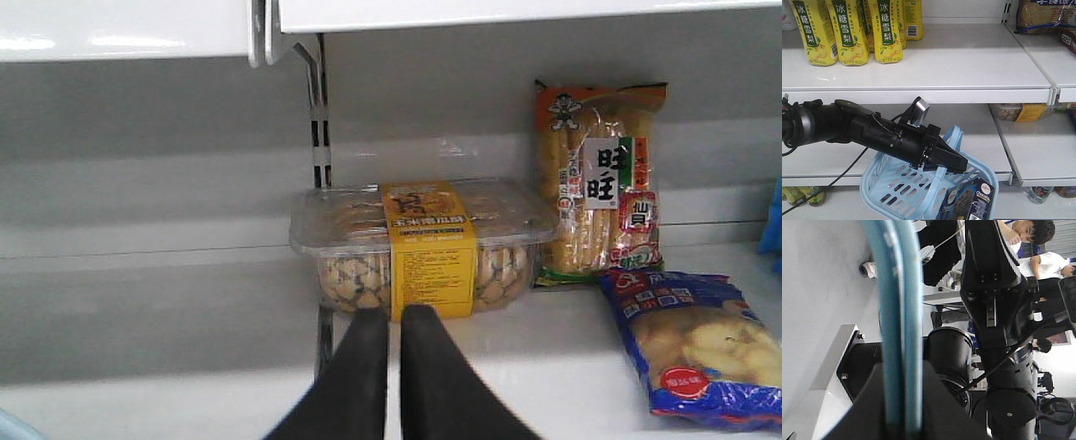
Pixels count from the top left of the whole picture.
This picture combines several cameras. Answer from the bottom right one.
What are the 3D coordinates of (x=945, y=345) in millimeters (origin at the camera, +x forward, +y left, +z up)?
(444, -20, -19)

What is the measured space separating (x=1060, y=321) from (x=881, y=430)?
0.990ft

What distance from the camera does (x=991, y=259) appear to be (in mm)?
337

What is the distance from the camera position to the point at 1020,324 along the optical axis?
0.368 m

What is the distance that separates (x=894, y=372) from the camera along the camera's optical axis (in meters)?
0.082

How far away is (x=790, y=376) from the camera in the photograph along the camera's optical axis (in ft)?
5.330

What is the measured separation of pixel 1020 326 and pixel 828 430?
0.255 meters

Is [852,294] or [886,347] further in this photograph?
[852,294]

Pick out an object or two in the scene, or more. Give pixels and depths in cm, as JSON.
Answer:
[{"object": "handle", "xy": [898, 287], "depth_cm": 8.1}]

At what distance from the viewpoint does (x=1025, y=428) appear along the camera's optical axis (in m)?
0.454

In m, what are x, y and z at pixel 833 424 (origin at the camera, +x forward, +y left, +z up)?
(0.446, 0.118, -0.117)

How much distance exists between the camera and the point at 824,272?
1992mm

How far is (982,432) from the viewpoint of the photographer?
0.268 feet

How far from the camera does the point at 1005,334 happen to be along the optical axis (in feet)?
1.179

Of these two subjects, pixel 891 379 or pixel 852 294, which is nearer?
pixel 891 379

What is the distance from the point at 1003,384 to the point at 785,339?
139.7 centimetres

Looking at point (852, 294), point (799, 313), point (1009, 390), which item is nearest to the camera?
point (1009, 390)

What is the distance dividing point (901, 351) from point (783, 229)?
178.9cm
